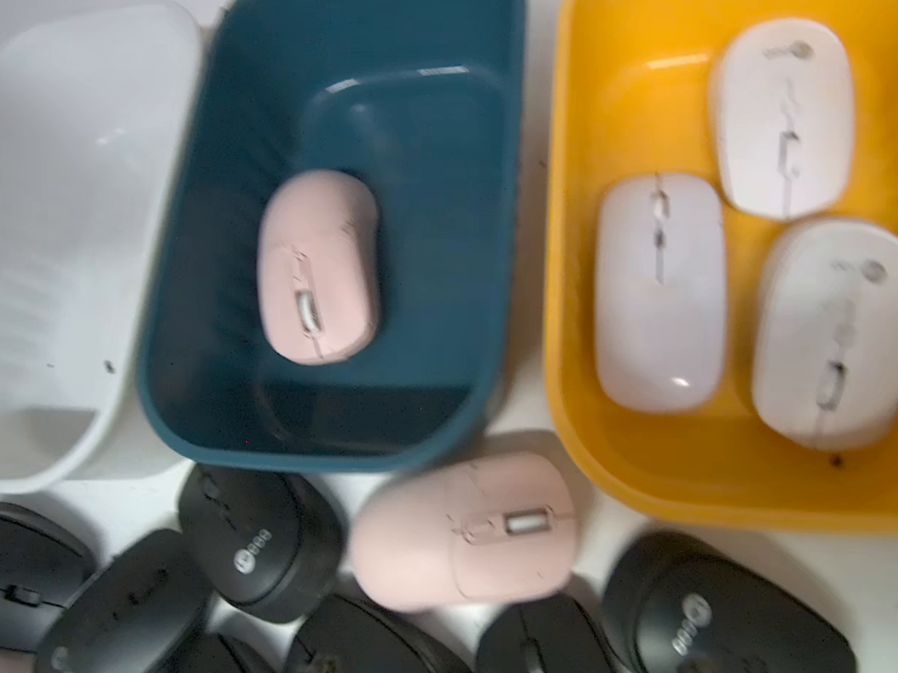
the pink mouse @ (317,247) width (real) (cm) = 6
the pink mouse @ (317,247) length estimate (cm) = 10
deeper of the pink mouse @ (317,247) and the blue storage box = blue storage box
